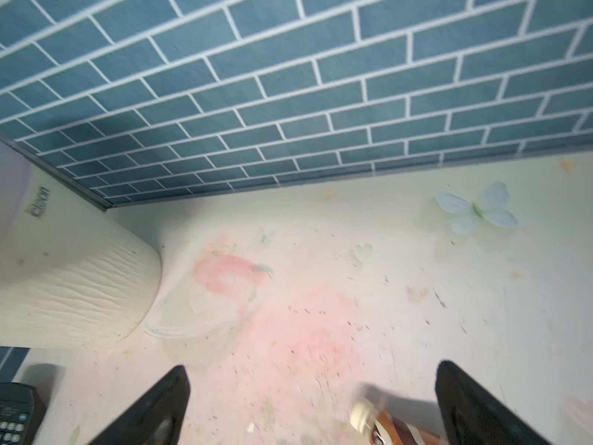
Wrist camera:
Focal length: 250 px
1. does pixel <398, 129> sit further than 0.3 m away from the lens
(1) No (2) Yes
(2) Yes
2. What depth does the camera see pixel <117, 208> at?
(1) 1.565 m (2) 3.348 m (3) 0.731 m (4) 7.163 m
(3) 0.731 m
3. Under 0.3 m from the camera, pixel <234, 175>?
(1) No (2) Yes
(1) No
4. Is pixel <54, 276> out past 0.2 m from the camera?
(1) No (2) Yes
(2) Yes
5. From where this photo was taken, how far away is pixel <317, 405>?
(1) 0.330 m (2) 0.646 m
(1) 0.330 m
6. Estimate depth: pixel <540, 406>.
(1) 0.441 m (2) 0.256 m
(2) 0.256 m
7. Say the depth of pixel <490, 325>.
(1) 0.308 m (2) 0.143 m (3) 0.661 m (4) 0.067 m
(1) 0.308 m
